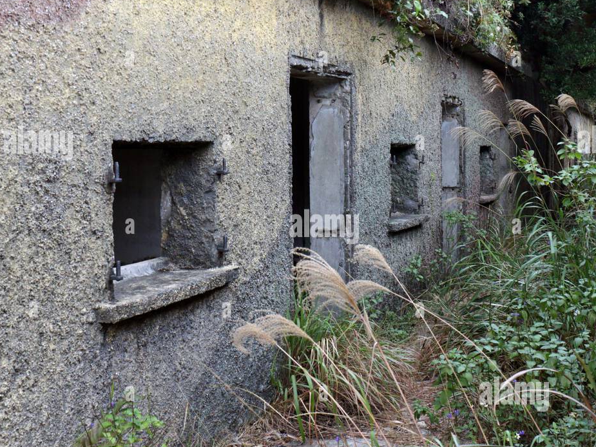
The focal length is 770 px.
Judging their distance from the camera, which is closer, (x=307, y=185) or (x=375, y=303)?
(x=375, y=303)

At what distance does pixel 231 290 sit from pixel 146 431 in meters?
0.99

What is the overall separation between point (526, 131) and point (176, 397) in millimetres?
4221

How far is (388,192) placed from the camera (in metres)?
6.40

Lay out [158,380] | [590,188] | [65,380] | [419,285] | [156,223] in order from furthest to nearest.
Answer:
1. [419,285]
2. [590,188]
3. [156,223]
4. [158,380]
5. [65,380]

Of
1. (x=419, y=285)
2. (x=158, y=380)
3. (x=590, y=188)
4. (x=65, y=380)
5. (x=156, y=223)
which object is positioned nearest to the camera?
(x=65, y=380)

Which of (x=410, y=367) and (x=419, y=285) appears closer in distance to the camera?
(x=410, y=367)

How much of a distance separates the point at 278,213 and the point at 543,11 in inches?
273

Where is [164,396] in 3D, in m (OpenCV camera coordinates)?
(-0.60, 0.78, 3.45)

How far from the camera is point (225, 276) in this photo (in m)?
3.91

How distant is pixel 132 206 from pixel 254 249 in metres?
0.79

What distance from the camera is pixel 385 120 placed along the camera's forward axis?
6323 millimetres

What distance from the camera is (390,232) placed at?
6355 millimetres

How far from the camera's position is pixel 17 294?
2.60 m

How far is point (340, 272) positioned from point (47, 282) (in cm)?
302

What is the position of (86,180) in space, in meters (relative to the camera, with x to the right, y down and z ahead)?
(-0.80, -0.16, 2.95)

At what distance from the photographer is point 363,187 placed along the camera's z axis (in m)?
5.84

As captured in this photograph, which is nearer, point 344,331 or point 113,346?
point 113,346

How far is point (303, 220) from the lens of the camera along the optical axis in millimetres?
6036

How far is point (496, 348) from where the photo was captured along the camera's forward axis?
3.99 m

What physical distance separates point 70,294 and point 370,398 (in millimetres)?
2084

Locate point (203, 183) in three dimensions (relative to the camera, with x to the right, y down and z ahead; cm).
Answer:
(-47, -20, 386)

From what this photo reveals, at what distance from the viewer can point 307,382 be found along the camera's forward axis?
14.3ft
